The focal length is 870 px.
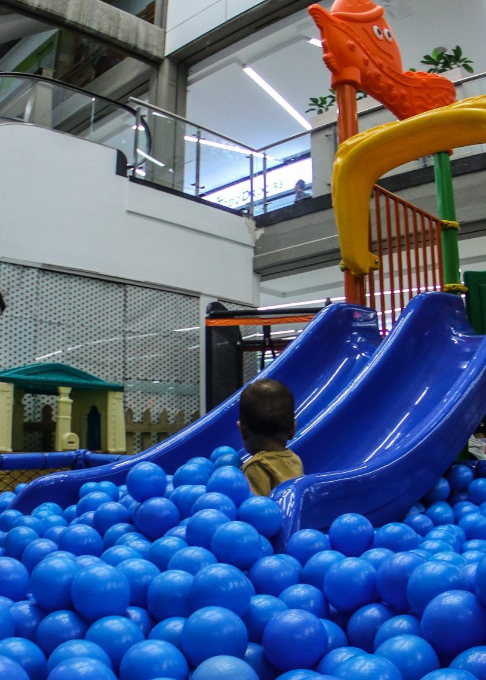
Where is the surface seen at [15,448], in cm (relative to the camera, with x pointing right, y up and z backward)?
(-149, -72, -574)

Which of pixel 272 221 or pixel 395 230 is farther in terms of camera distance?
pixel 272 221

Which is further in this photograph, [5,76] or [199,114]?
[199,114]

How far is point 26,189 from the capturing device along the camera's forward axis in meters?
7.19

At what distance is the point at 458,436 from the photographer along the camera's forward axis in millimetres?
2615

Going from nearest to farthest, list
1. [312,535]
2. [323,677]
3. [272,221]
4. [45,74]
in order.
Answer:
[323,677]
[312,535]
[272,221]
[45,74]

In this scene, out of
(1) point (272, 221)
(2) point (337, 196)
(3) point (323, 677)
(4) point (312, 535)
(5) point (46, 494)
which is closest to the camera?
(3) point (323, 677)

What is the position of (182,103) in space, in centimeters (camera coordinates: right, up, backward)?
(-77, 301, -1116)

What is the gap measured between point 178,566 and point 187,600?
129 millimetres

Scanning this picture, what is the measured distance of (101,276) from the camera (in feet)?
24.7

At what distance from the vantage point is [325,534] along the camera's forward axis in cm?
199

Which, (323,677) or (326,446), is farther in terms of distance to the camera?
(326,446)

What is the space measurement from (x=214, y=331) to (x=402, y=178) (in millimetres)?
2851

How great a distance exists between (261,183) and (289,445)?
696cm

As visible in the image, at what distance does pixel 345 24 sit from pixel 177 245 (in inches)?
175

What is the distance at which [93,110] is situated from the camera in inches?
315

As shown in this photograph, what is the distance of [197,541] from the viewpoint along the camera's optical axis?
5.53 feet

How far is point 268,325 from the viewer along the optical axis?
22.0 feet

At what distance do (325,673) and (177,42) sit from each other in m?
10.6

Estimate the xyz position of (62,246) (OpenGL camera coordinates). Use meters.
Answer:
(-1.50, 0.77, -7.28)

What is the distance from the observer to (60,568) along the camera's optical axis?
1.42m

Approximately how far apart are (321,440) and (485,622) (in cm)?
156

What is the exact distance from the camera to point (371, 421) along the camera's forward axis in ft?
9.62
